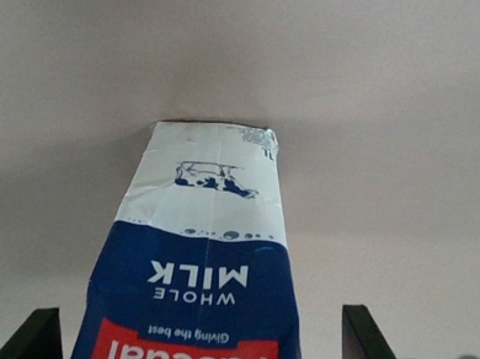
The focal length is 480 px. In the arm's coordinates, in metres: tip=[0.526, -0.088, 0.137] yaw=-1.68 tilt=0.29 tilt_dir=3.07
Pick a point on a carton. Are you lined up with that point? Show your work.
Carton: at (193, 262)
Spot straight below the gripper: (210, 147)
Gap right in the picture: about -0.003 m
Gap up in the picture: about 0.015 m (measured parallel to the ground, though from here the point appears below the landing spot)
Picture right, in the arm's axes = (cos(yaw), sin(yaw)) = (cos(-1.68), sin(-1.68)) = (-0.109, -0.994)
Picture up, in the arm's axes = (-sin(yaw), cos(yaw)) = (0.994, -0.109)
Move = gap right * picture right + gap up * picture up = -0.003 * (-0.109, -0.994) + 0.015 * (0.994, -0.109) = (0.015, 0.001) m
Target = tip + move = (0.526, -0.088) + (0.015, 0.001) = (0.541, -0.087) m
Length of the move = sqrt(0.015^2 + 0.001^2) = 0.015 m
Lined up (within 0.02 m)? 0.015 < 0.02, so yes
